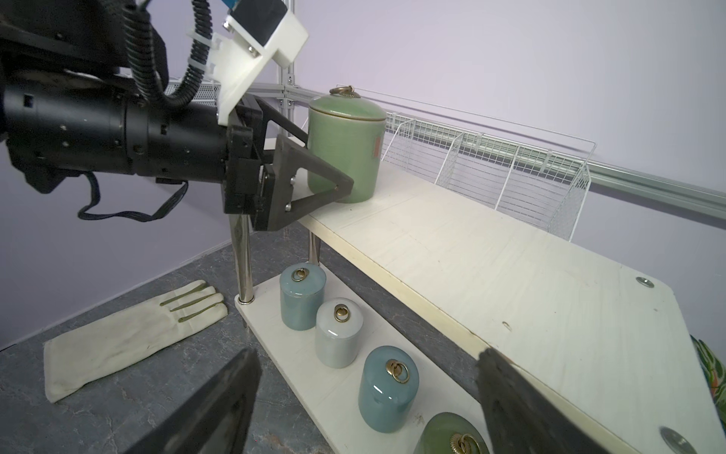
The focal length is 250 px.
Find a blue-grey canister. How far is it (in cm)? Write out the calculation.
Pixel: (303, 296)
Edge pixels: (280, 296), (323, 296)
Size in pixels = 323 - 280 = 43 px
Real size ≈ 7.2 cm
Distance from the camera = focal length * real size / size in pixels = 250 * 7.2 / 43 = 41.9 cm
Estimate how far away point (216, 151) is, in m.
0.167
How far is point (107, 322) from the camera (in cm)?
47.6
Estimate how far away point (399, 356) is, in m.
0.350
